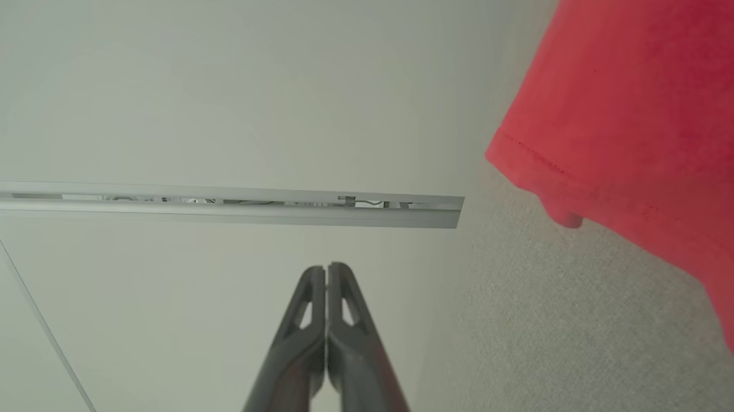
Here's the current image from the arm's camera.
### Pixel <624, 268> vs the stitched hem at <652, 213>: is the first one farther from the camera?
Yes.

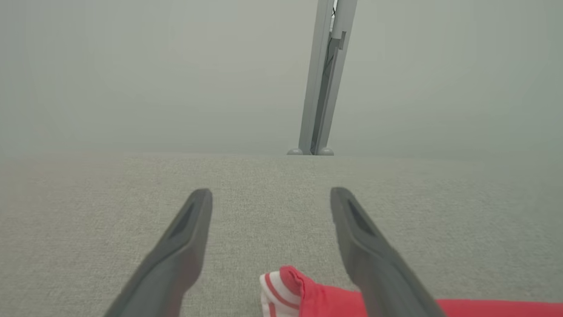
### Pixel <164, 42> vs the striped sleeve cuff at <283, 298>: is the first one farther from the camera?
Yes.

